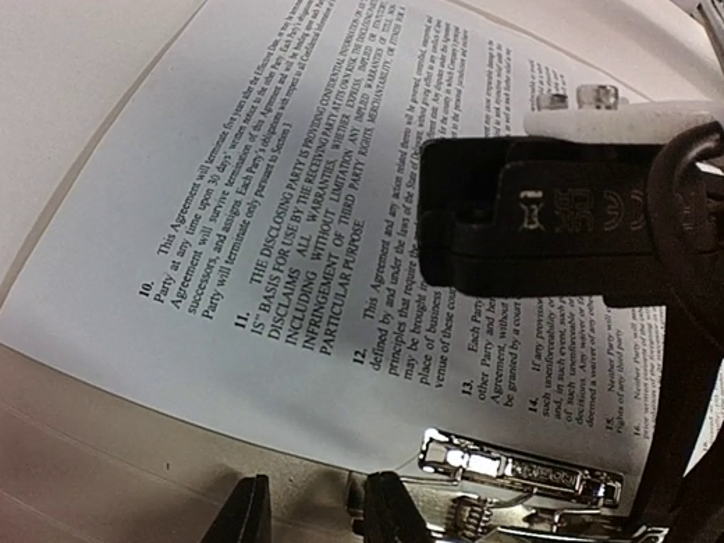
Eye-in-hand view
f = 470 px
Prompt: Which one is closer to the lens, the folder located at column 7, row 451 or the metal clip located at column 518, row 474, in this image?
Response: folder

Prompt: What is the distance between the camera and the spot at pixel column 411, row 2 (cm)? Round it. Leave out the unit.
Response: 20

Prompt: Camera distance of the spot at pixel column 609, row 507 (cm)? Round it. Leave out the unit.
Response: 12

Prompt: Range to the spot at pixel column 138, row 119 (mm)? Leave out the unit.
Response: 135

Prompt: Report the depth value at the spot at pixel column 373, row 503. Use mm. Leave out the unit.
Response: 81

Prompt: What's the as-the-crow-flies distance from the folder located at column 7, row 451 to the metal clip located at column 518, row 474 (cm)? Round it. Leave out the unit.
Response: 13

